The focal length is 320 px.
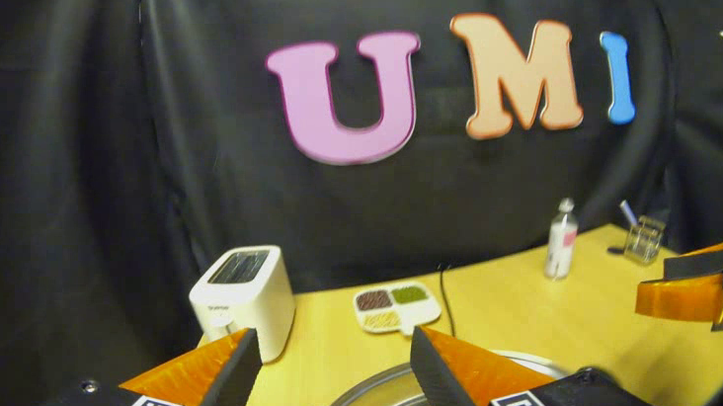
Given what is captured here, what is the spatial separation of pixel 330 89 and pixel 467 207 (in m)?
0.424

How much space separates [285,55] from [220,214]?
0.432 metres

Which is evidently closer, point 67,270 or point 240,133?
point 67,270

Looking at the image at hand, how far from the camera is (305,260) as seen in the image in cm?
74.7

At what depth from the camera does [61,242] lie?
0.317 m

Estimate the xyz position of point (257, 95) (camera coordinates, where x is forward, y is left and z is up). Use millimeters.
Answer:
(613, 219, 262)

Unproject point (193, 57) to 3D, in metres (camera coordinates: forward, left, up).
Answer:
(0.564, 0.370, 0.371)

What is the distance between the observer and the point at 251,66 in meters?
0.592

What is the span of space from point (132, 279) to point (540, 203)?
3.031ft

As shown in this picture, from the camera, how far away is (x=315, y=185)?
68.7 cm

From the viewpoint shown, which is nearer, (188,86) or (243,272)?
(243,272)

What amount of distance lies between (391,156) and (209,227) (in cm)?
44.7

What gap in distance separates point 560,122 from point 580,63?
0.196 metres

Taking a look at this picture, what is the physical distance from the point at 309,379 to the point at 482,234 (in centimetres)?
52.6

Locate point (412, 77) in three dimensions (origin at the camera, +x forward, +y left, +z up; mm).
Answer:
(598, -110, 291)

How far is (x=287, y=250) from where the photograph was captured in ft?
2.422

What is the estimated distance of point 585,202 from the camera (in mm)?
715

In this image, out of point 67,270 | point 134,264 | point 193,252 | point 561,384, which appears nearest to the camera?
point 561,384

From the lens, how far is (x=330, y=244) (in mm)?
734

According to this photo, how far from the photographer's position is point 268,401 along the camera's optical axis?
36.6cm

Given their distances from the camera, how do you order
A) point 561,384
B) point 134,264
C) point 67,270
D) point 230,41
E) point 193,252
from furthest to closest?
point 193,252 > point 230,41 > point 134,264 > point 67,270 > point 561,384

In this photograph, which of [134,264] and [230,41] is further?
[230,41]

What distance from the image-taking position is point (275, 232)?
0.722m
